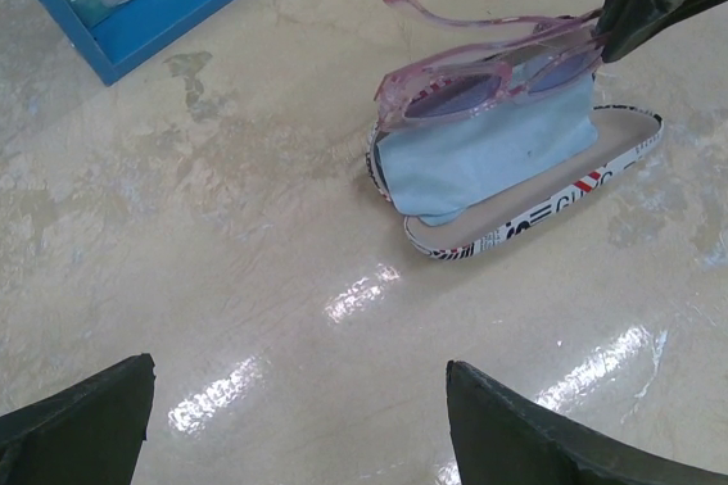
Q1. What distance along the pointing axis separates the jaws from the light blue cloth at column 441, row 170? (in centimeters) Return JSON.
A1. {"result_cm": 17.7}

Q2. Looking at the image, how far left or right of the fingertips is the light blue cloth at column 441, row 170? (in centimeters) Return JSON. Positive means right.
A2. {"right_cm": 8.0}

